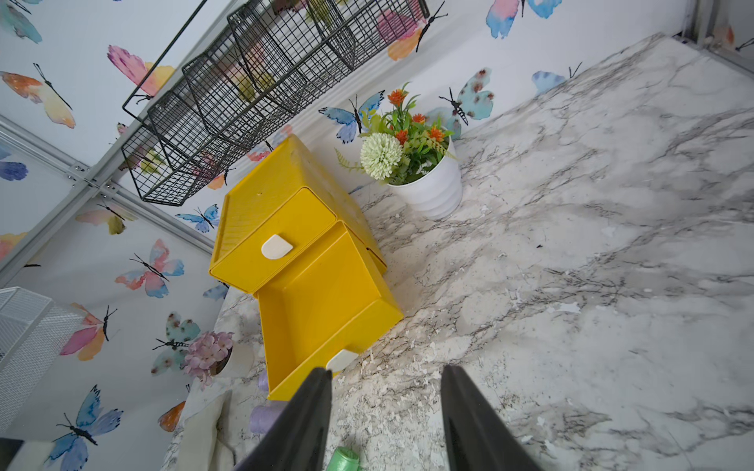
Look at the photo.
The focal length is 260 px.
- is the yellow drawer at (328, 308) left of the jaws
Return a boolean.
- True
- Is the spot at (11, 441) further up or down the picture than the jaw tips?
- Down
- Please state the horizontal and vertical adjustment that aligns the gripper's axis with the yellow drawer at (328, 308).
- Left: 3.2 inches, then down: 7.5 inches
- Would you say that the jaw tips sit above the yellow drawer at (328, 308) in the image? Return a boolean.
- False
